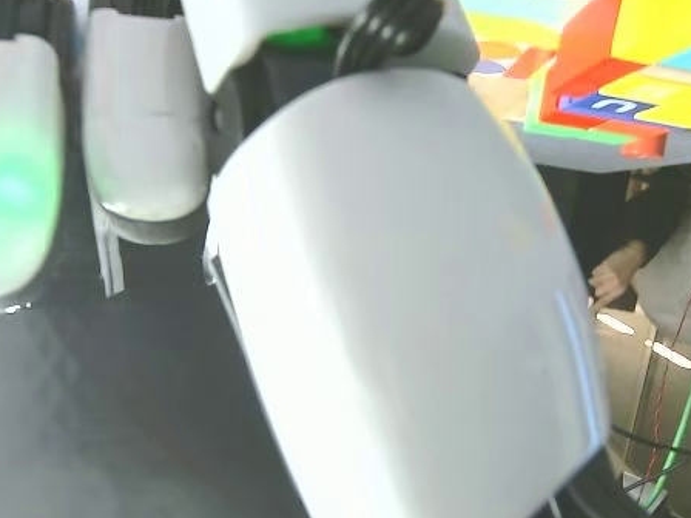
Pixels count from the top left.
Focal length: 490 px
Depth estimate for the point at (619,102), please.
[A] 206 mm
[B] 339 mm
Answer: [A]
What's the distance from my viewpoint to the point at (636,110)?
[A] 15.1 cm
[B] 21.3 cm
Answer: [B]
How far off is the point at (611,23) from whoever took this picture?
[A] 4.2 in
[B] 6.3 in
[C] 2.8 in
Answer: [B]
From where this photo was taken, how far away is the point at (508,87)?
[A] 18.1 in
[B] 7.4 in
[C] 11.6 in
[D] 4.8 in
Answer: [C]
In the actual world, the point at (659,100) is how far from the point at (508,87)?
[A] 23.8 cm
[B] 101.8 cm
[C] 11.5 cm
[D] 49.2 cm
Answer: [C]
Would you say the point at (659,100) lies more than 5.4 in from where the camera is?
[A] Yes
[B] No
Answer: [A]
